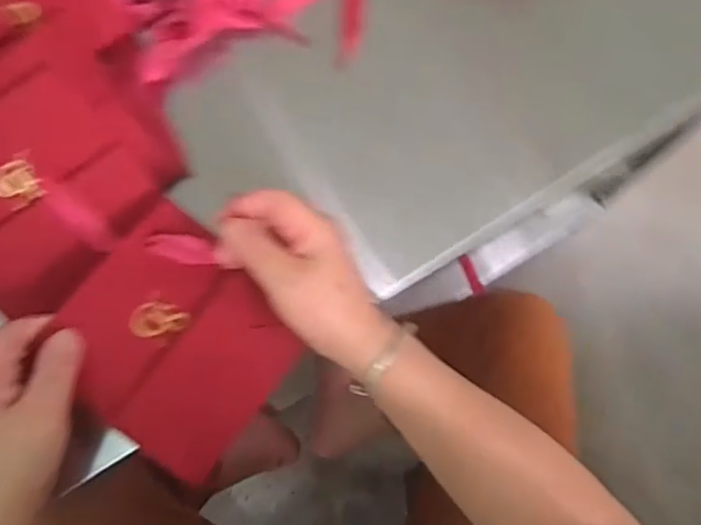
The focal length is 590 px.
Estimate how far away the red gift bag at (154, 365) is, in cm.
39.3
